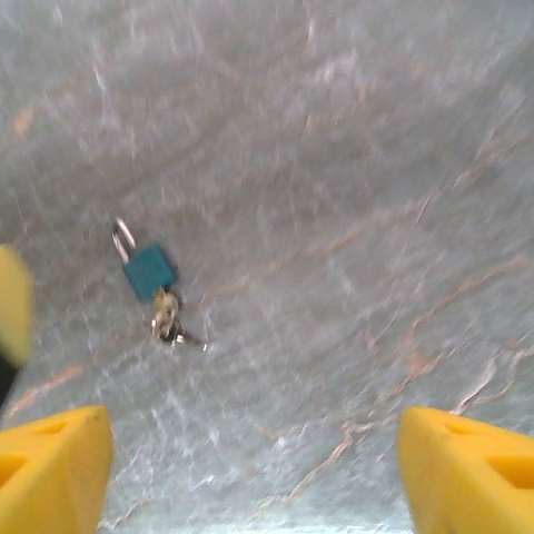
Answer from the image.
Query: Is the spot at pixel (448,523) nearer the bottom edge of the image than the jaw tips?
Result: yes
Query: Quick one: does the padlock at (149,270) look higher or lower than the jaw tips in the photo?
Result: higher
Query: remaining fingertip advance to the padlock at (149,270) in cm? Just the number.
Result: 14.7
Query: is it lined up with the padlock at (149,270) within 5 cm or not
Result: no
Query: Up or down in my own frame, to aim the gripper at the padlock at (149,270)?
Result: down
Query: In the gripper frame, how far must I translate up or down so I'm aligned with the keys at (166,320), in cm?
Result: down 6.3
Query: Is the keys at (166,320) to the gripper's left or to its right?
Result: left
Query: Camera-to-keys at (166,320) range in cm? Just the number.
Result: 24.3
